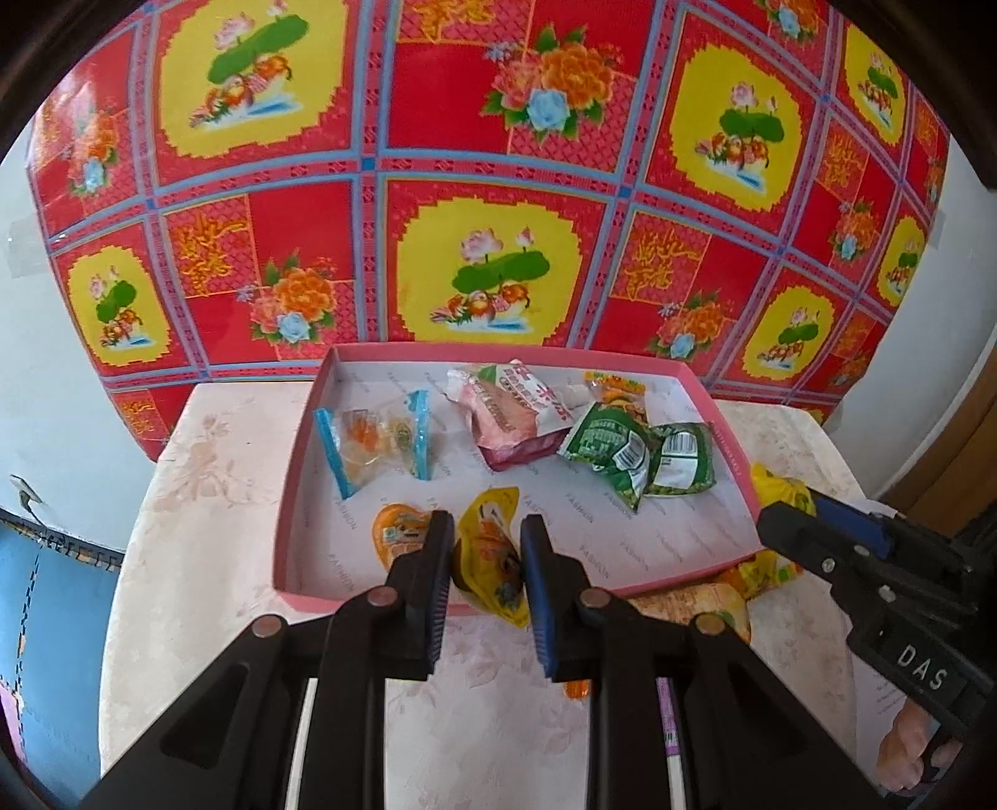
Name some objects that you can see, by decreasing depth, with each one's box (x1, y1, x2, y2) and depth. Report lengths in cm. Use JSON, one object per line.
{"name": "green snack packet", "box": [646, 422, 715, 497], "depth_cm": 21.8}
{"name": "pink snack package", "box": [446, 360, 574, 471], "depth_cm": 21.6}
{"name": "green snack packet", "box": [558, 402, 660, 511], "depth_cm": 20.6}
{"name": "clear blue candy wrapper", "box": [313, 389, 431, 500], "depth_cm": 19.4}
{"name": "orange snack packet", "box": [371, 503, 430, 570], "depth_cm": 17.5}

